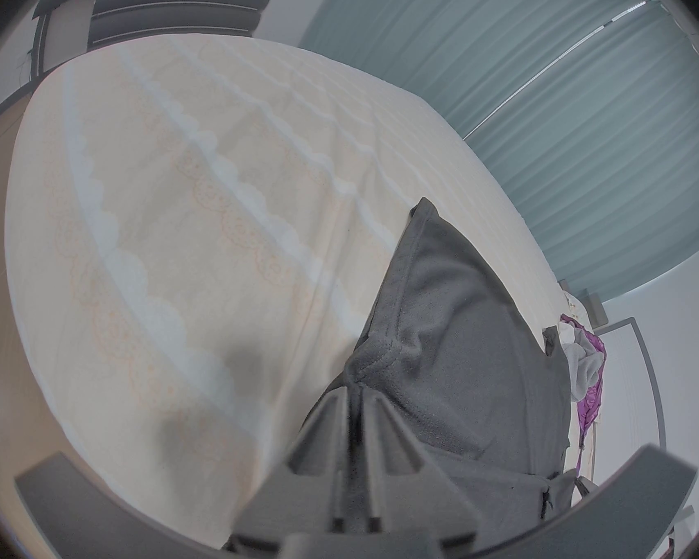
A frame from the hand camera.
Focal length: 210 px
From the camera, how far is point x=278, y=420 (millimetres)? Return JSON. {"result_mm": 80}
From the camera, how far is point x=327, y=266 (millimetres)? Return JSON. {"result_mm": 129}
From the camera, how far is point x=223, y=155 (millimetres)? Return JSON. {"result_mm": 118}
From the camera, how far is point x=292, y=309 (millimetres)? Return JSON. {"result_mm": 106}
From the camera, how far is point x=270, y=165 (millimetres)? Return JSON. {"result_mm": 137}
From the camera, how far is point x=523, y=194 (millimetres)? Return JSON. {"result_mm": 1151}
